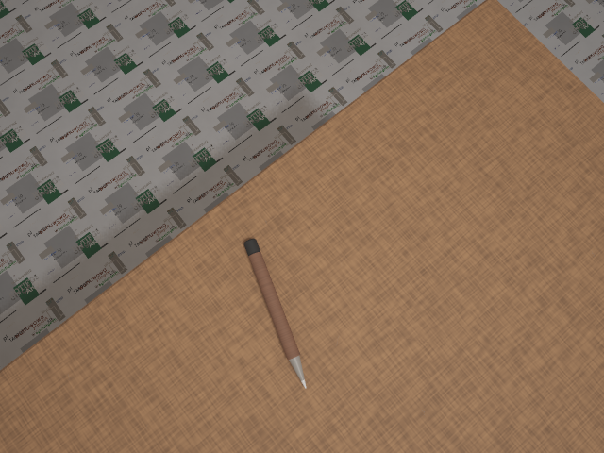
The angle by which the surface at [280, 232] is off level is 0°.
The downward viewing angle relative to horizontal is 78°.
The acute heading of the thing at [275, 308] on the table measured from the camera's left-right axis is 68°.
